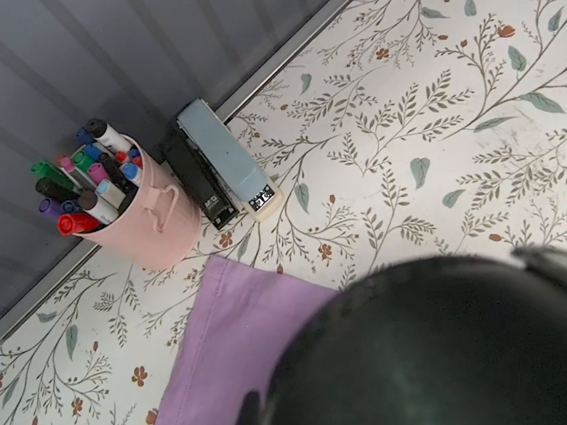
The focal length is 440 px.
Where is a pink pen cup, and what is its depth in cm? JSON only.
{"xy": [154, 234], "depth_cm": 41.1}
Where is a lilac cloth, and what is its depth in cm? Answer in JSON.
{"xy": [254, 307], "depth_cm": 41.6}
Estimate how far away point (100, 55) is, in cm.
42.4
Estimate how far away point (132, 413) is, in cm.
41.5
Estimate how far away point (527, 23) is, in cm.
46.3
